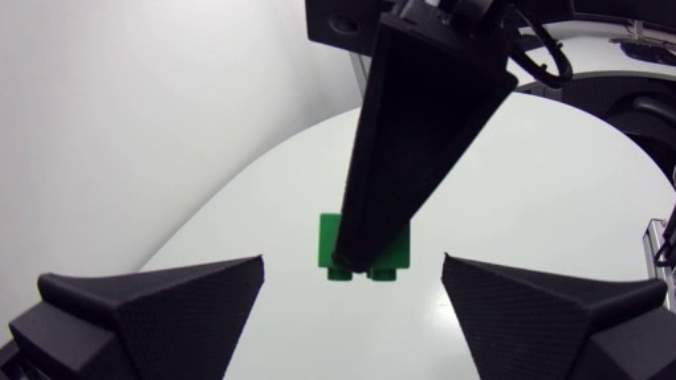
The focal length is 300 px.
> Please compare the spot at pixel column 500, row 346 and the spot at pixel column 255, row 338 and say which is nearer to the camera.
The spot at pixel column 500, row 346 is closer.
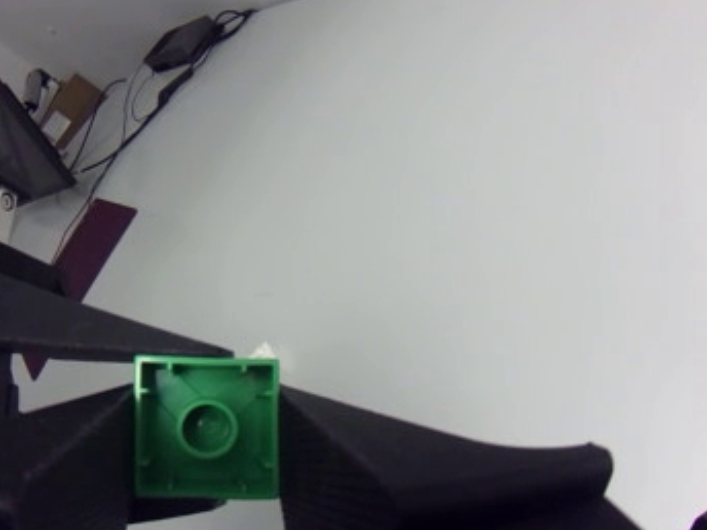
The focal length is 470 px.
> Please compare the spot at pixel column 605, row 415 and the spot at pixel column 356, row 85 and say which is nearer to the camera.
The spot at pixel column 605, row 415 is closer.
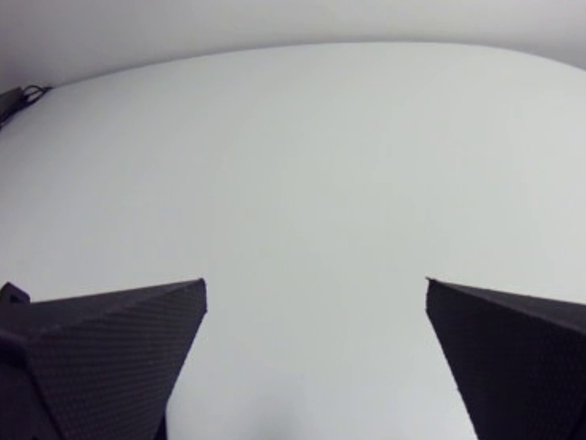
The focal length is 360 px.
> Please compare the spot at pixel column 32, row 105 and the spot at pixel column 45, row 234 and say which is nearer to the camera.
The spot at pixel column 45, row 234 is closer.
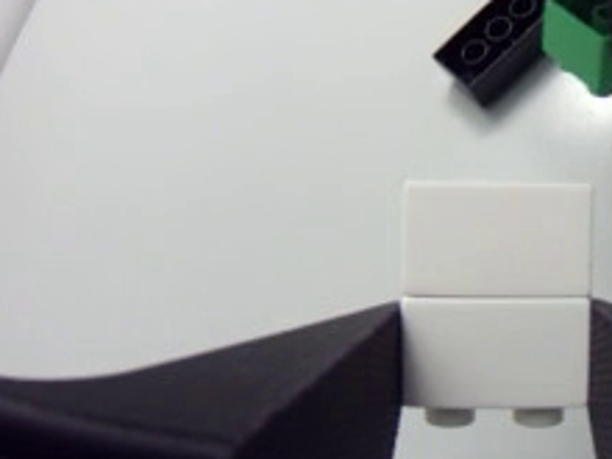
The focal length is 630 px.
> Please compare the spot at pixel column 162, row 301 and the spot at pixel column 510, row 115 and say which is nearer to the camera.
The spot at pixel column 510, row 115 is closer.
